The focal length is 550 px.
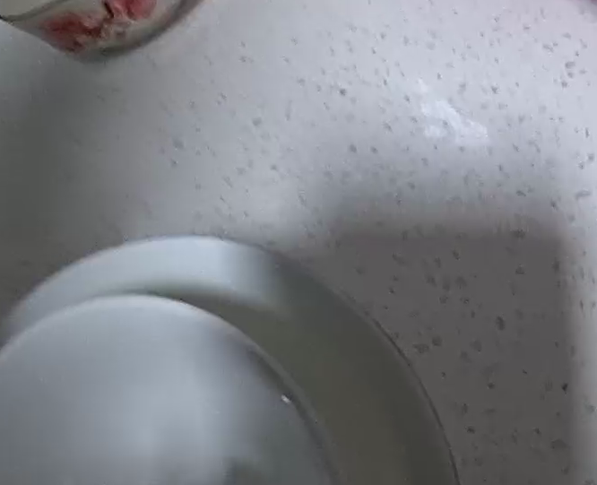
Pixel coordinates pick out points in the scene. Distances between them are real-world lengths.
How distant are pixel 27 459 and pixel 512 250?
0.533 feet

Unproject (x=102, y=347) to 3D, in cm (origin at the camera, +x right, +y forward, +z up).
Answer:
(-4.8, 12.7, -2.4)

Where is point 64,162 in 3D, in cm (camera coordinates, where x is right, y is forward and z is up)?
(-11.4, 25.6, 4.5)

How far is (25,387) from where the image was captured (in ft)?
0.416

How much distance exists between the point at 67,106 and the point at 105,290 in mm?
182

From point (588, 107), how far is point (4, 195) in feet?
0.908

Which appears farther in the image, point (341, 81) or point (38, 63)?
point (38, 63)

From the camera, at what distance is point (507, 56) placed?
0.691 feet

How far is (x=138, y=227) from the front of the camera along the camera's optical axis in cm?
22.3

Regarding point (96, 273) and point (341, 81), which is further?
point (341, 81)

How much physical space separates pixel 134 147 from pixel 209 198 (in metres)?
0.055

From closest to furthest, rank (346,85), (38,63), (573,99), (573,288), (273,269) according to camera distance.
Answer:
1. (273,269)
2. (573,288)
3. (573,99)
4. (346,85)
5. (38,63)

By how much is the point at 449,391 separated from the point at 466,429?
0.043ft

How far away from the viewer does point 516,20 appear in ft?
0.717

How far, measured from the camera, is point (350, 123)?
215 millimetres

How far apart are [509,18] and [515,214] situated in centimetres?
10.3

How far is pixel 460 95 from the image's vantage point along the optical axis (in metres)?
0.207

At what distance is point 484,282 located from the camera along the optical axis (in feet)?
0.565

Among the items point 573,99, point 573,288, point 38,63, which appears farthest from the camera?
point 38,63

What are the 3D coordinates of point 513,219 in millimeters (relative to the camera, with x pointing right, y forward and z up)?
(73, 179, 11)

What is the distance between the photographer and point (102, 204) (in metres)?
0.235

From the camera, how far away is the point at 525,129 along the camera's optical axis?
0.634ft
